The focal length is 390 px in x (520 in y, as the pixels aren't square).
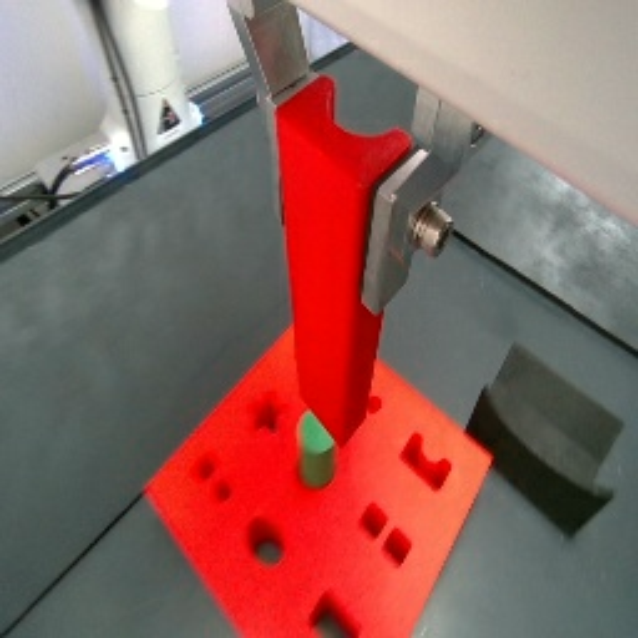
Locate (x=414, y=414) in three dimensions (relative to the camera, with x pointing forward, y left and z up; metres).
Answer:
(0.390, -0.104, -0.070)

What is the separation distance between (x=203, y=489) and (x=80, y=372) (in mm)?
148

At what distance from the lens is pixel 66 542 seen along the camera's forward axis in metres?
0.363

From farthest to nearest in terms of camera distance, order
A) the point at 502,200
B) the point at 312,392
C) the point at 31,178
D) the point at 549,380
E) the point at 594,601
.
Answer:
the point at 31,178, the point at 502,200, the point at 549,380, the point at 594,601, the point at 312,392

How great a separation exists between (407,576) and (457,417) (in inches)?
6.82

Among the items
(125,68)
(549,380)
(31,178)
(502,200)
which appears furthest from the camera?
(31,178)

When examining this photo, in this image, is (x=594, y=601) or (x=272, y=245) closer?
(x=594, y=601)

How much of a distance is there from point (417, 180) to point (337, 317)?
59 millimetres

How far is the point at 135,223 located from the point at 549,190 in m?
0.532

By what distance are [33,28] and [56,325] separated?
585 mm

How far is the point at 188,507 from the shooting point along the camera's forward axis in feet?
1.133

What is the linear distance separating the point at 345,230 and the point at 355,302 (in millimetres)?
26

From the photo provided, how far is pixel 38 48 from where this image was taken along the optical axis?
71.4 cm

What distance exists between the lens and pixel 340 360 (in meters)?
0.175

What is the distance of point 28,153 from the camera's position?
760 millimetres

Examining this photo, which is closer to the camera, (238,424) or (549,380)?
(238,424)

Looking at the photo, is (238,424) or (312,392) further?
(238,424)

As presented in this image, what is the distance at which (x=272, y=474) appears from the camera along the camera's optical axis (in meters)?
0.361

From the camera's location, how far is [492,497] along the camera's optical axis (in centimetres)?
39.8

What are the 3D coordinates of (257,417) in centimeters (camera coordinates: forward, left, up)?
(40.0, 5.5, -7.3)

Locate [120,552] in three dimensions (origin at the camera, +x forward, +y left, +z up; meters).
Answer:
(0.373, 0.184, -0.167)

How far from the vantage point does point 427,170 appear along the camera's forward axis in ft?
0.374

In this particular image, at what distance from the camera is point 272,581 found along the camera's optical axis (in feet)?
1.031
